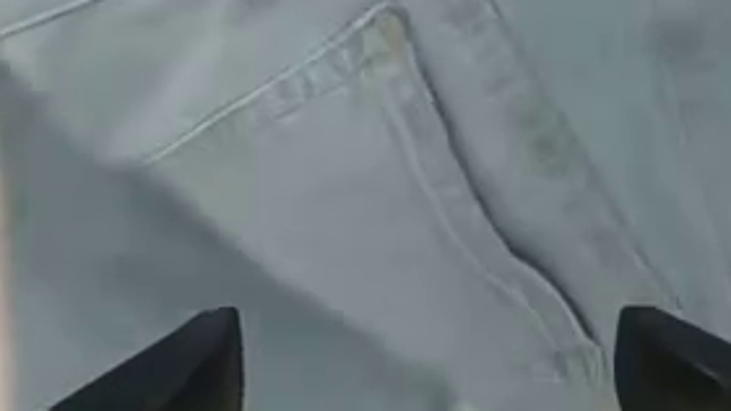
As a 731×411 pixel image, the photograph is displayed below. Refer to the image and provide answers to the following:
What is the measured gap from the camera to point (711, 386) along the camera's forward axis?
8.3 cm

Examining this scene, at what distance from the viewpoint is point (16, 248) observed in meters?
0.420

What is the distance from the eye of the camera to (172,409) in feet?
0.253

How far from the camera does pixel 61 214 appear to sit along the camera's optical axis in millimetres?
422

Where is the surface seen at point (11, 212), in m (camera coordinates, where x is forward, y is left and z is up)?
(0.425, 0.181, -0.003)

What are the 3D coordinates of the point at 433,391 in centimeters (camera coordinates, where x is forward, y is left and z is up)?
(36.7, -2.9, -8.1)

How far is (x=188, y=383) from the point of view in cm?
8.2

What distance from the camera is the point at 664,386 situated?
91mm

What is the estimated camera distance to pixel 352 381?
37.2 cm

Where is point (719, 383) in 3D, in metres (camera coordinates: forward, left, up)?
(0.082, -0.034, -0.017)

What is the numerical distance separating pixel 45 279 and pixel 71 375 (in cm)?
5.1

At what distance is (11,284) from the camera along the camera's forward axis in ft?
1.361

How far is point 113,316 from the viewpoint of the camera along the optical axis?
40.3cm
